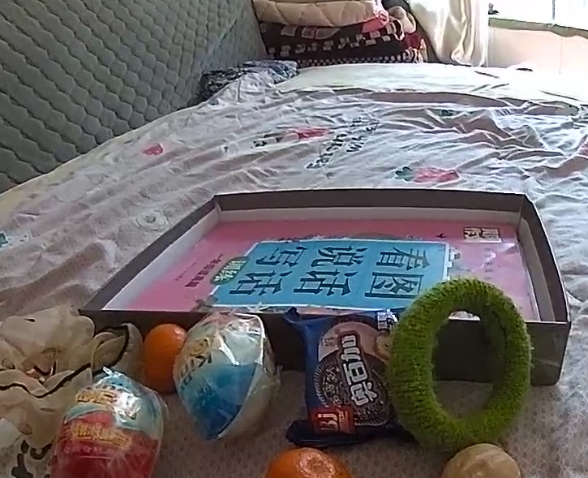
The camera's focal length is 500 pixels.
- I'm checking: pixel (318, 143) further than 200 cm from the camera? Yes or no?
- no
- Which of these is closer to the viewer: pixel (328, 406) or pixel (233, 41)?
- pixel (328, 406)
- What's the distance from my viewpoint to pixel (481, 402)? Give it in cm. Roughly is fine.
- about 23 cm
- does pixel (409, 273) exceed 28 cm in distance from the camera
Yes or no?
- yes
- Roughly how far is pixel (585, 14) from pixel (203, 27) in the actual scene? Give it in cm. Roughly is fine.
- about 279 cm
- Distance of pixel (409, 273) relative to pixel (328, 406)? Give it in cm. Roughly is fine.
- about 17 cm
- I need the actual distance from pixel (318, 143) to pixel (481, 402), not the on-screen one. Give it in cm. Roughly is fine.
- about 54 cm
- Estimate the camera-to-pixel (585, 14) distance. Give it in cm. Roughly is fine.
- about 287 cm
